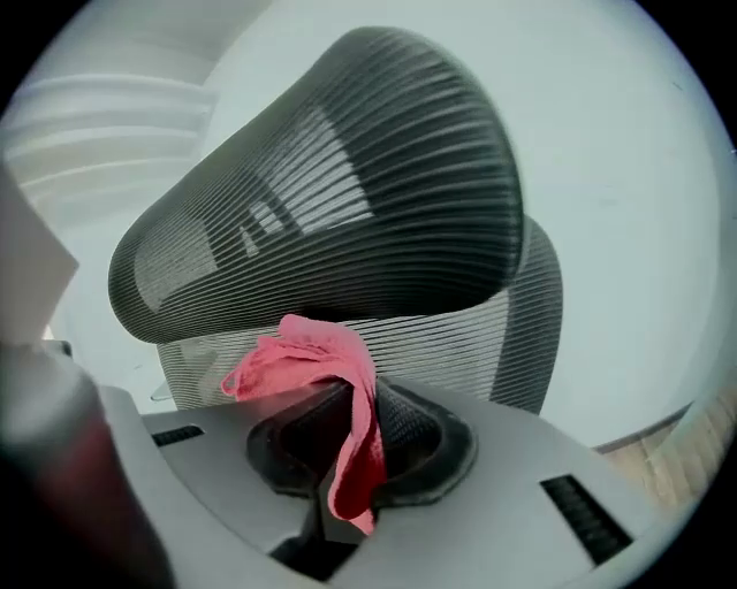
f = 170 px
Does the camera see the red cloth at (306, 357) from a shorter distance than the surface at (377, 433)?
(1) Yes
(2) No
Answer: 2
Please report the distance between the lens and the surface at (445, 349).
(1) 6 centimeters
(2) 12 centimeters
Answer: 2
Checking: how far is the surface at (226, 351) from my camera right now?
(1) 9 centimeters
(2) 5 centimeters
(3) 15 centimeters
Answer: 3
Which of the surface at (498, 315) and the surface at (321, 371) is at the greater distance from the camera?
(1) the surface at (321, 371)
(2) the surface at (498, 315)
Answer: 2
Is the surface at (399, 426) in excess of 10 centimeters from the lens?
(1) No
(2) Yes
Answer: 1
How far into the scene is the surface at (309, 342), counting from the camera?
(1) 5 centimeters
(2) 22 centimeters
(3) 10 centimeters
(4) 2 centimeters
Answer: 3
